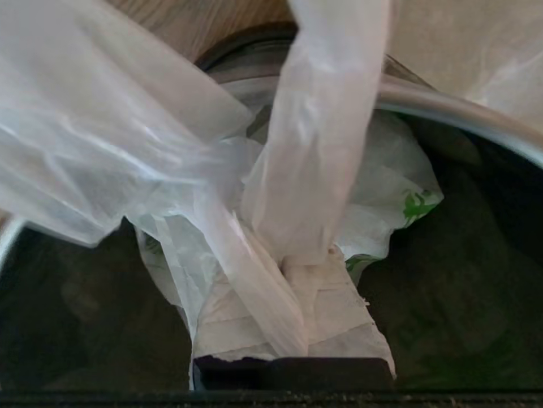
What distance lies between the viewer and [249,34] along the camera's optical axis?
0.339 metres

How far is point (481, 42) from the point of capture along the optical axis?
0.356 metres

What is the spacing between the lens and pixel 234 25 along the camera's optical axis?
346 millimetres

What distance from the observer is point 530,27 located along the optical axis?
1.162ft

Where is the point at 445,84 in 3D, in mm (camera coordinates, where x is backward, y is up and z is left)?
(-371, 116, -168)

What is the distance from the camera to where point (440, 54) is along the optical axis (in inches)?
14.08

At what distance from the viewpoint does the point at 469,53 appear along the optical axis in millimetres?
360

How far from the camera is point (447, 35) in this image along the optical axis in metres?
0.352

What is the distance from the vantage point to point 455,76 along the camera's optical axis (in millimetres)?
367

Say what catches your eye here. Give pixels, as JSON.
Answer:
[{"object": "steel bin", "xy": [485, 127]}, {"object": "trash bag", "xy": [112, 141]}]
